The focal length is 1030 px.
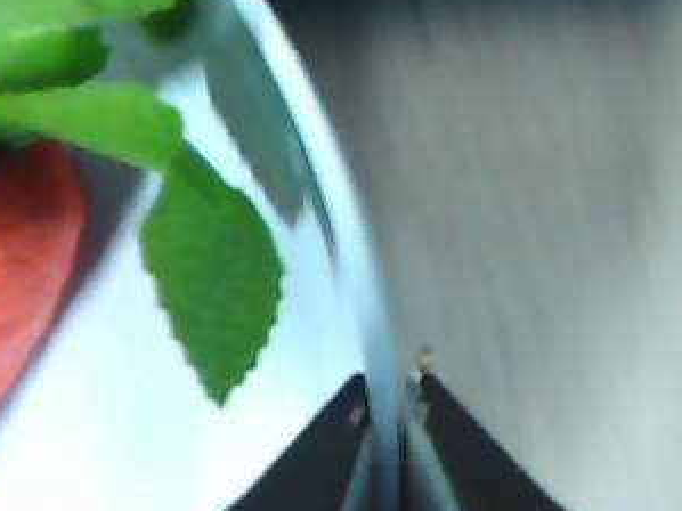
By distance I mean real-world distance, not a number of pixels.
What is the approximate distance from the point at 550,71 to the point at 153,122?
0.082 metres

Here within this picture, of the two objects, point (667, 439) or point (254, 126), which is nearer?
point (254, 126)

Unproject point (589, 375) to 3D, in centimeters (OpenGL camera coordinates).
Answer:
(4.7, -2.3, -19.5)

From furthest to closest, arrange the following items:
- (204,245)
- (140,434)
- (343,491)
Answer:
1. (140,434)
2. (204,245)
3. (343,491)

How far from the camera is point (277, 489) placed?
0.326 ft

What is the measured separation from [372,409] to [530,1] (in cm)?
10.5

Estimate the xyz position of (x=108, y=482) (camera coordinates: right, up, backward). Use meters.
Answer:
(-0.039, -0.038, -0.179)

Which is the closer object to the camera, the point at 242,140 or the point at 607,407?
the point at 242,140

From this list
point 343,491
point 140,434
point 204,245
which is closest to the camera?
point 343,491

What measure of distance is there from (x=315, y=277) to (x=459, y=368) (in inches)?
2.52

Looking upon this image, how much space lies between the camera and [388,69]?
205 mm

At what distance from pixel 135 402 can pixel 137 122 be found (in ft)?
0.171

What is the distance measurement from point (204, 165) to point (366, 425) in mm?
57

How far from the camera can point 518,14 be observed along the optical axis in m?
0.194

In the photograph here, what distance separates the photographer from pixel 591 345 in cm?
19.4

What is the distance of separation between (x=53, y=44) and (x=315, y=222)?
4.5 centimetres

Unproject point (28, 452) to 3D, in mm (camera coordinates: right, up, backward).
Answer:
(-55, -35, -187)

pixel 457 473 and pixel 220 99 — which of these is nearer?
pixel 457 473

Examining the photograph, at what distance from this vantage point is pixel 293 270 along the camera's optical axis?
153 mm

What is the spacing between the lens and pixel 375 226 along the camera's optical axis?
210 millimetres

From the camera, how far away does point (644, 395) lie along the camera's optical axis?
7.53 inches

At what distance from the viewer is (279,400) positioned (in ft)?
0.517

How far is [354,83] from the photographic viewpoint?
0.208m
